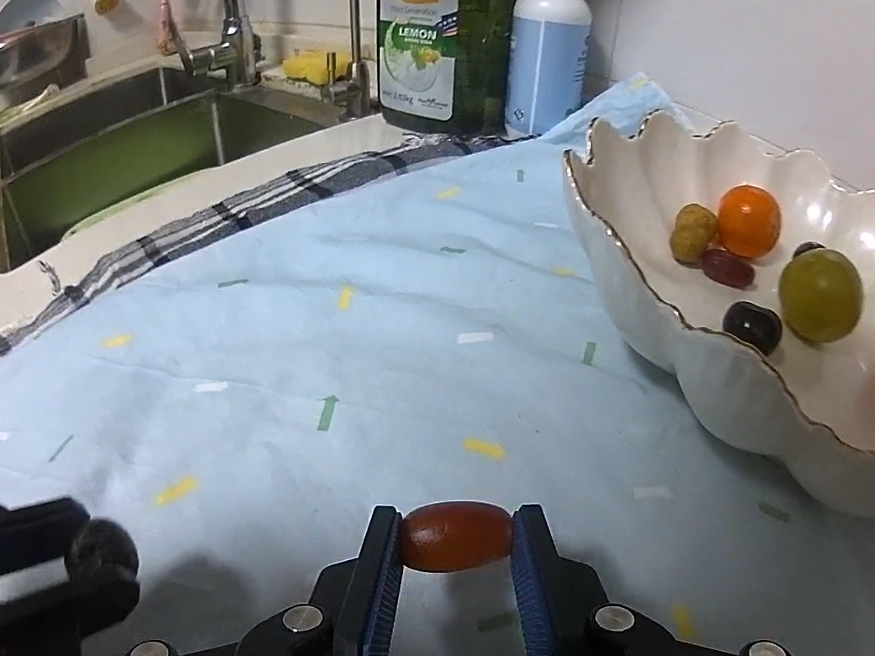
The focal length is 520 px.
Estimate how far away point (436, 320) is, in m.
0.228
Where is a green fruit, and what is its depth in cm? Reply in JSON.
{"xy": [820, 293], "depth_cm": 20.6}
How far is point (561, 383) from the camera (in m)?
0.206
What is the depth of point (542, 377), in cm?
20.8
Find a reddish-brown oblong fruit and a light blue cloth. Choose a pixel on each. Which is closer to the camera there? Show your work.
Reddish-brown oblong fruit: at (451, 536), depth ~ 11.7 cm
Light blue cloth: at (432, 300), depth ~ 23.6 cm
Comparison: 11.7 < 23.6
Answer: reddish-brown oblong fruit
